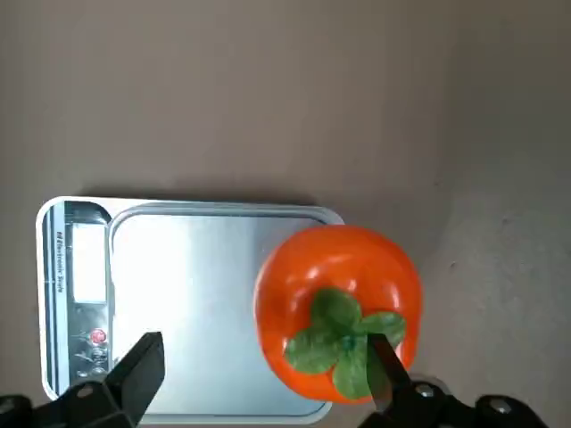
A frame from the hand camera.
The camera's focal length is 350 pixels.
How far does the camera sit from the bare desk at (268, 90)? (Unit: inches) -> 9.3 inches
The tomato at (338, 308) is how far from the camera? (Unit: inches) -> 6.0 inches
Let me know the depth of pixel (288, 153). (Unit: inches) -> 9.5 inches
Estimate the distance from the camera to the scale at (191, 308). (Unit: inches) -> 8.7 inches
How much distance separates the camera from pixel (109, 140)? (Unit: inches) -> 9.3 inches
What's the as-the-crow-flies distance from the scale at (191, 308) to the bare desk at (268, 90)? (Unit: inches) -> 6.1 inches
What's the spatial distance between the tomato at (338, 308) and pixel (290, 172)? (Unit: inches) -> 4.7 inches
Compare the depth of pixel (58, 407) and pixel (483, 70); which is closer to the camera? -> pixel (58, 407)
